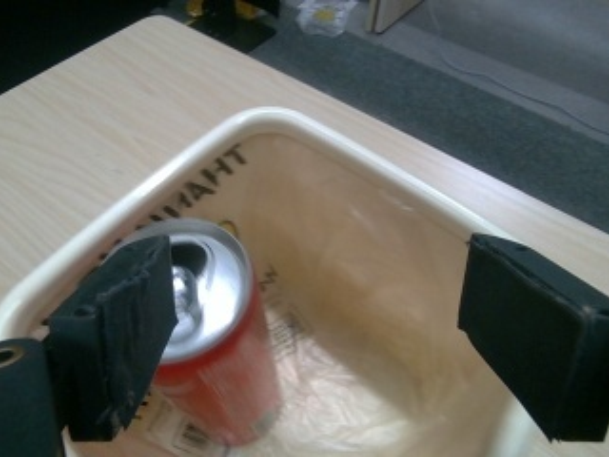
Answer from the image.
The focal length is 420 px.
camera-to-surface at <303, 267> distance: 26 centimeters.
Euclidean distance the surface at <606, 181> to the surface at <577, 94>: 40 centimeters.
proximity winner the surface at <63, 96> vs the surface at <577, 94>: The surface at <63, 96>.
